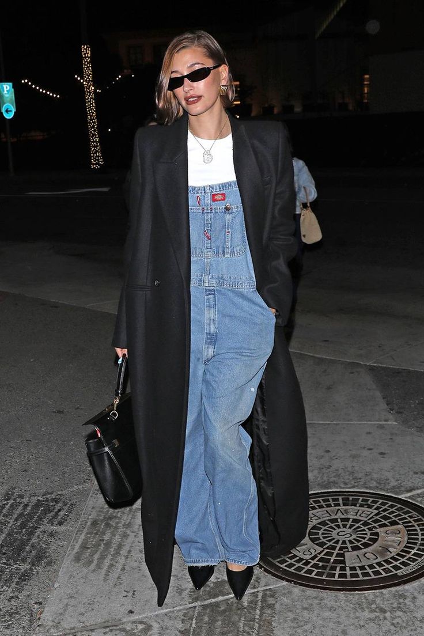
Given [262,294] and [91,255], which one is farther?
[91,255]

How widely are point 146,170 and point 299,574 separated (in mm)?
1676

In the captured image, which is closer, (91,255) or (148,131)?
(148,131)

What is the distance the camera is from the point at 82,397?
5820mm

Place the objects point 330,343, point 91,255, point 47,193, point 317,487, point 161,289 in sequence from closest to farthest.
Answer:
point 161,289
point 317,487
point 330,343
point 91,255
point 47,193

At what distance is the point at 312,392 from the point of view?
5.68 metres

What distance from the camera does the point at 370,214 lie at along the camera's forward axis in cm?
1505

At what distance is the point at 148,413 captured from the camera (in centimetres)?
316

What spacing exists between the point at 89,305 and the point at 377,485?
4998mm

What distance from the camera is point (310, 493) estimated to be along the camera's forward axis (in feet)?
13.3

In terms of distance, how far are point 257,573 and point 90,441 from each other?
2.91ft

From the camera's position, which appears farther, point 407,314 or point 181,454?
point 407,314

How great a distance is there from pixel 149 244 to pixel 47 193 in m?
21.6

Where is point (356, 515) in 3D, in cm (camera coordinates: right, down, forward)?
(65, 89, 382)

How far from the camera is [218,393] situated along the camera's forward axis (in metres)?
3.07

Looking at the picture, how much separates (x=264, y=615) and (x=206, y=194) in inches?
60.3

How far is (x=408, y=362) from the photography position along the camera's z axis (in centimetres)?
623

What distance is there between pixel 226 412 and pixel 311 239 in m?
4.58

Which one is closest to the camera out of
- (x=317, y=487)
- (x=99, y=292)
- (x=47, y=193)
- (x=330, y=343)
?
(x=317, y=487)

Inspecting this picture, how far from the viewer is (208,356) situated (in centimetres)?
309

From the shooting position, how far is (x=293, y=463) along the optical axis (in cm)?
327

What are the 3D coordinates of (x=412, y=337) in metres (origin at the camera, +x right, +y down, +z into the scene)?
(1.61, 0.16, 6.88)

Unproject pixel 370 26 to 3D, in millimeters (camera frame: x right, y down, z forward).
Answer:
(6567, -12074, 35344)
